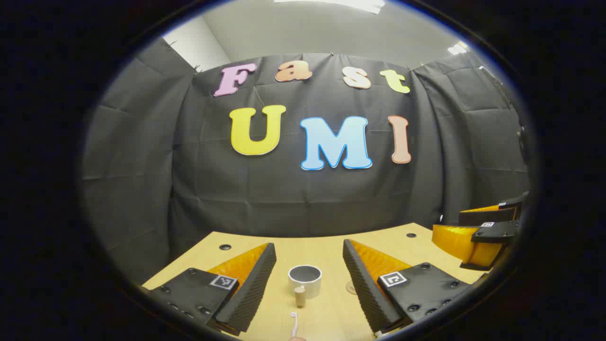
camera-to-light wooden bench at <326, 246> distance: 59.3 centimeters
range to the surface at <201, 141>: 72.2 centimeters
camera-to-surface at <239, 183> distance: 72.6 centimeters
